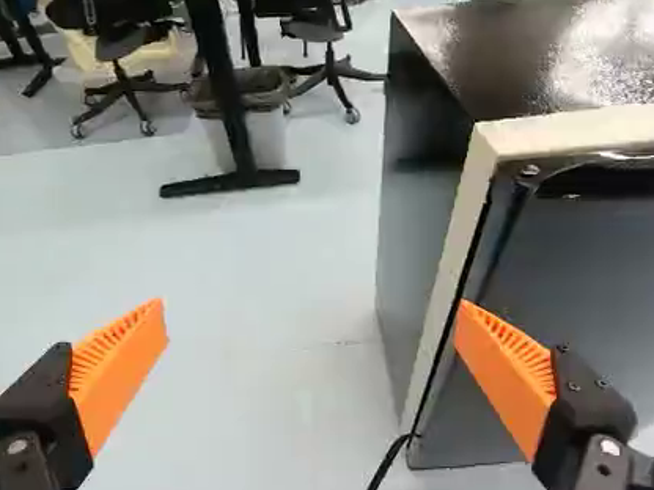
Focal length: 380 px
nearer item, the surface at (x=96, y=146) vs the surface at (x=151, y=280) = the surface at (x=151, y=280)
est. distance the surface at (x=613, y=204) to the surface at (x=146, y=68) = 2.78 m
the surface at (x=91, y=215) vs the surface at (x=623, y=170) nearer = the surface at (x=623, y=170)
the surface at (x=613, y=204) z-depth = 0.28 m
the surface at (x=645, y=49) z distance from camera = 0.39 m
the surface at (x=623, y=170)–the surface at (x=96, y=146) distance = 2.10 m
